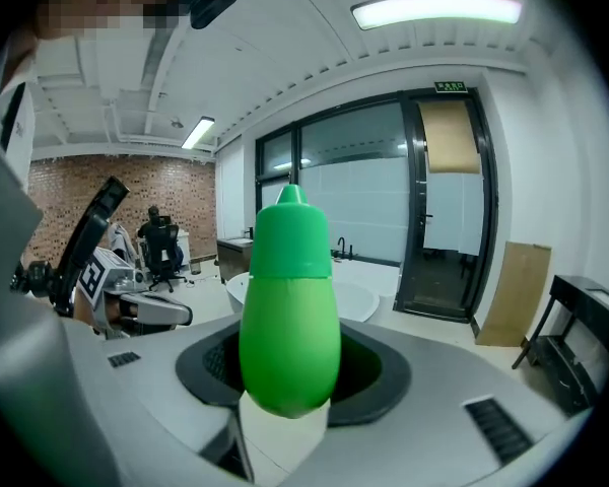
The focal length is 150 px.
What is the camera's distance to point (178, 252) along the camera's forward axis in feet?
6.987

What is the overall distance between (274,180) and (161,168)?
2201 mm

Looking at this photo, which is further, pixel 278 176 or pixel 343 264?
pixel 278 176

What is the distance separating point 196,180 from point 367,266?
11.461ft

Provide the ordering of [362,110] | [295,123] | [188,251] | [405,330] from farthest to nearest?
[188,251] > [295,123] > [362,110] > [405,330]

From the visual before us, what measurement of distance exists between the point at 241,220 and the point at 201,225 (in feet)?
3.856

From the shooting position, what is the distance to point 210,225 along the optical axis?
3.069 metres

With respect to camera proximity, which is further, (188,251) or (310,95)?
(188,251)

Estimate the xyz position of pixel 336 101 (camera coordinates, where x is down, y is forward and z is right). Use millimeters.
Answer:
(-1783, 1479, 430)

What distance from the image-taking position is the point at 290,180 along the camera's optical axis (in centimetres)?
213.2

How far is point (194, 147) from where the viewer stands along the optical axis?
2222 millimetres

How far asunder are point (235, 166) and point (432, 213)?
2.994 metres

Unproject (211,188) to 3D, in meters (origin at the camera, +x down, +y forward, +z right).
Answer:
(-1.219, 2.936, -2.062)

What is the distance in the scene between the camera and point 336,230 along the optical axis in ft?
6.399

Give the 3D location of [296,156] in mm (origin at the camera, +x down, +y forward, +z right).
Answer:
(-1275, 2047, -104)

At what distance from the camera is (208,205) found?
295.4cm

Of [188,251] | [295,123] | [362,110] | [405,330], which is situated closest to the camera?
[405,330]

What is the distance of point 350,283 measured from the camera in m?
1.061

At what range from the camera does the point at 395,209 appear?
1.520m

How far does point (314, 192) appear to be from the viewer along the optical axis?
2.035 meters

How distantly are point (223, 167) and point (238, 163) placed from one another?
565 mm

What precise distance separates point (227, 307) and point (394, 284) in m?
1.712

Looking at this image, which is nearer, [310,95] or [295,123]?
[310,95]
